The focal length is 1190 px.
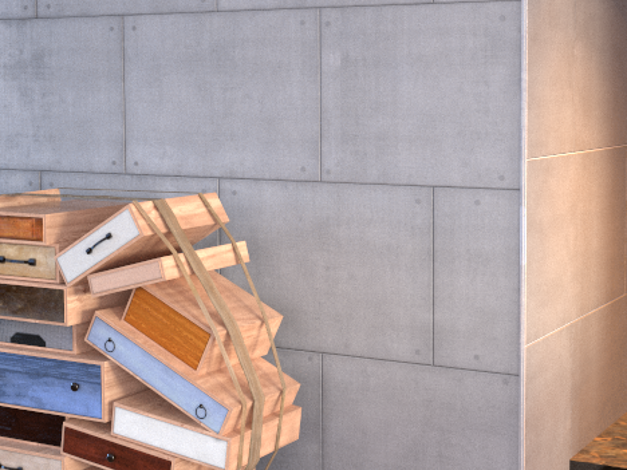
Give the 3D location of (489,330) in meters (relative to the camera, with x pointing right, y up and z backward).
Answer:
(0.67, -0.36, -4.46)

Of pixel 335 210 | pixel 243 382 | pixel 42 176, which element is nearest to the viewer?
pixel 243 382

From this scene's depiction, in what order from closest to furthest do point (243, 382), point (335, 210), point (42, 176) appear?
point (243, 382) → point (335, 210) → point (42, 176)

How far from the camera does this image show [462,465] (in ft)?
15.0

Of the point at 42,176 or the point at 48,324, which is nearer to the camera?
the point at 48,324

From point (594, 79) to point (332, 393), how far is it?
5.63 feet

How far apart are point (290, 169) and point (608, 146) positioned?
1454mm

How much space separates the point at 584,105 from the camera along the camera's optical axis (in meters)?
4.88

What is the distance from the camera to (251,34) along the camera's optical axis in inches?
192

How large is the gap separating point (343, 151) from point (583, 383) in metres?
1.45

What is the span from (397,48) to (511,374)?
1.31 m

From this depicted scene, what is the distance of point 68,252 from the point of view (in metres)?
4.46

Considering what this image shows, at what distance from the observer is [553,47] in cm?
453

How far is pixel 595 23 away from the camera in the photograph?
4.95 meters

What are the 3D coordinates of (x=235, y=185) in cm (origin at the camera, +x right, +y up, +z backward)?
(-33, 21, -500)

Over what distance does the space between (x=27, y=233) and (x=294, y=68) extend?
121cm

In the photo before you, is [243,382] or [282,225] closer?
[243,382]

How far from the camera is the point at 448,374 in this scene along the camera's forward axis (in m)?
4.57

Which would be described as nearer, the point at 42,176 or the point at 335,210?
the point at 335,210

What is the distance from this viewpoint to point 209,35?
16.3 feet

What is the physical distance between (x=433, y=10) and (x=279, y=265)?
1.24 metres

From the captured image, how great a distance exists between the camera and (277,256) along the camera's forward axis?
492 cm

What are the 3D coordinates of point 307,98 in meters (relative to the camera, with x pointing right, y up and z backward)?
(-0.02, 0.55, -4.77)
